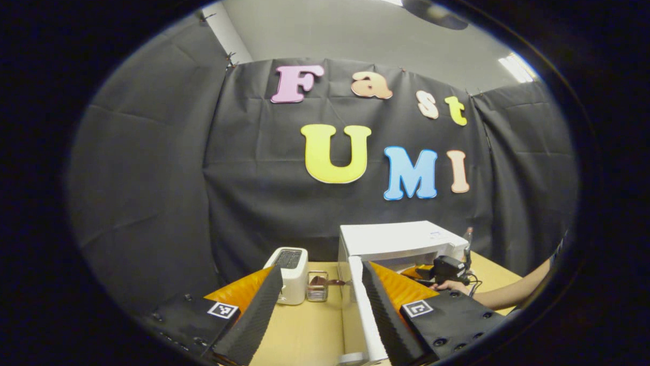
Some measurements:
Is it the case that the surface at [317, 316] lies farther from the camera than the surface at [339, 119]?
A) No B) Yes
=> A)
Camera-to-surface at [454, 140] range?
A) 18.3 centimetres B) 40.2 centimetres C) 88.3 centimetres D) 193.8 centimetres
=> C)
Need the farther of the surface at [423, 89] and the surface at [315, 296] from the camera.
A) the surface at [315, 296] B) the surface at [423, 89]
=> B)
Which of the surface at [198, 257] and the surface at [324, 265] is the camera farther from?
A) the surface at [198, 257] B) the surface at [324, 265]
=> B)
